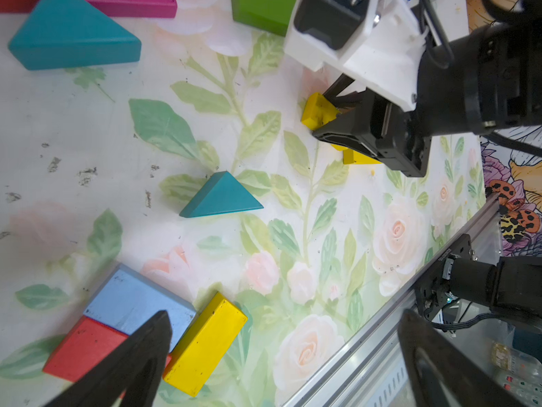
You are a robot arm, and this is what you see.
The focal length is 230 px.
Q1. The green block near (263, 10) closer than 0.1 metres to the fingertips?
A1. No

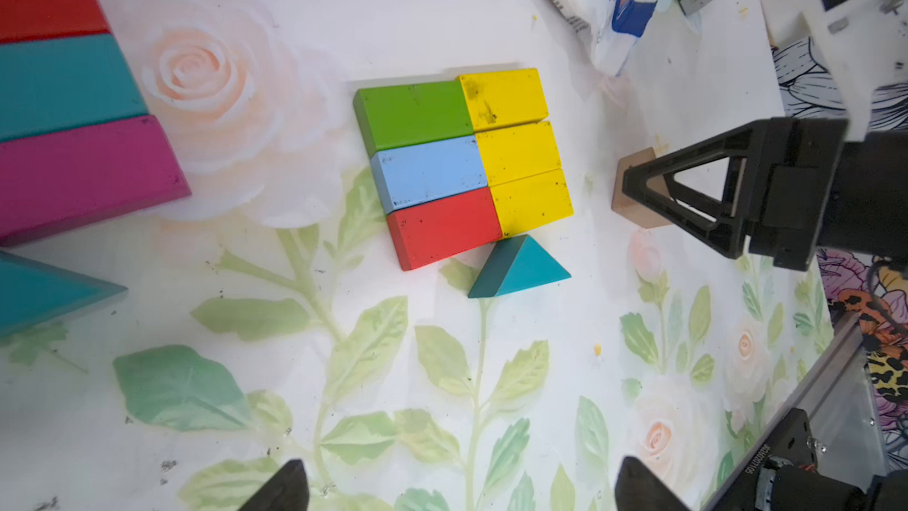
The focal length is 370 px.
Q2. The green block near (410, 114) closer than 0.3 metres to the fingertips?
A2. Yes

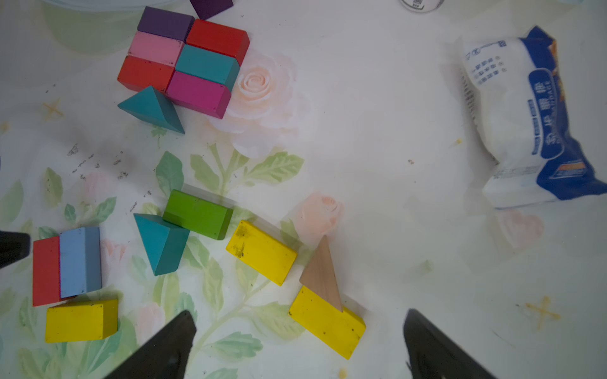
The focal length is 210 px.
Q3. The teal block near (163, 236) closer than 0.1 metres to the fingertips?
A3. No

